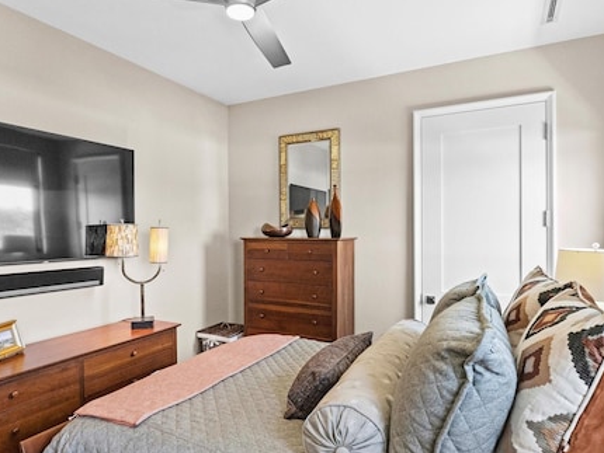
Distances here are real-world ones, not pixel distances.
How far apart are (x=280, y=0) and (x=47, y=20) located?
144 cm

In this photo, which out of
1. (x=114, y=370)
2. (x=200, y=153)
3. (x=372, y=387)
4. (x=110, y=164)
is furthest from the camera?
(x=200, y=153)

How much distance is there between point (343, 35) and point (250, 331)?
2387 mm

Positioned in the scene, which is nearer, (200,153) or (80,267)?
(80,267)

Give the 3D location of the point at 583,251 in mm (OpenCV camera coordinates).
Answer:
(1450, 133, 2353)

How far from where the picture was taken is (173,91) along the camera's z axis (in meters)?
3.59

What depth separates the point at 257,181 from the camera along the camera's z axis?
4142 millimetres

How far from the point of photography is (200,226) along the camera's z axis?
3.88 metres

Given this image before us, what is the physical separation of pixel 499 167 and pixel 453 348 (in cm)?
254

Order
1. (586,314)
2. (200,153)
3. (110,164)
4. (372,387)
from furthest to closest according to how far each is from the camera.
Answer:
(200,153) > (110,164) > (372,387) > (586,314)

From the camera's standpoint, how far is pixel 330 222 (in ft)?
11.5

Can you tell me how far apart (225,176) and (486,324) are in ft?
11.1

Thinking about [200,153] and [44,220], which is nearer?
[44,220]

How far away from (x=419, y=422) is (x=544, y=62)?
9.88ft

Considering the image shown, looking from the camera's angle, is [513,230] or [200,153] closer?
[513,230]

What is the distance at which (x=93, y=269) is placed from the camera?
276 centimetres

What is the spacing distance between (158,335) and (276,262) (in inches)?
44.7

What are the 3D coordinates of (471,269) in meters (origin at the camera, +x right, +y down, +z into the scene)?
(1.26, 0.33, 3.34)

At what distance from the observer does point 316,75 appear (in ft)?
11.7

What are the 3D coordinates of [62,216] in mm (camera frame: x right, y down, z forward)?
(-1531, -63, 2574)

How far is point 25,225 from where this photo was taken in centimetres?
235

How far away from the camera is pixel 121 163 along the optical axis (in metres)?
3.02

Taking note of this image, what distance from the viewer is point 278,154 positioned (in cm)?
404
